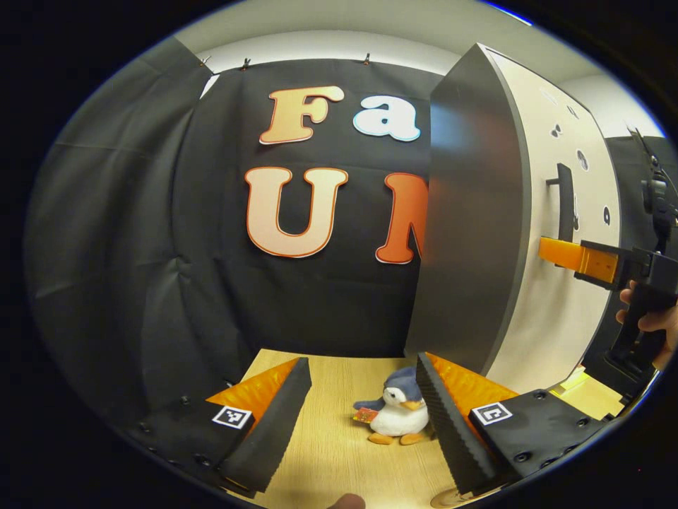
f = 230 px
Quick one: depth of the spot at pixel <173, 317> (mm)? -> The spot at pixel <173, 317> sits about 590 mm away.
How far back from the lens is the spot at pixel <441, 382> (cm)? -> Maybe 9.8 cm.
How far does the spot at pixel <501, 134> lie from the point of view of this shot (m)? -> 0.220 m.
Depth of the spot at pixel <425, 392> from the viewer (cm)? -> 11.0 cm, roughly.
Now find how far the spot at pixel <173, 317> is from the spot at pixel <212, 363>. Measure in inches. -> Somewhere around 11.1 in.
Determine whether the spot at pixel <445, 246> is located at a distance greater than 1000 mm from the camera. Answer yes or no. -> No
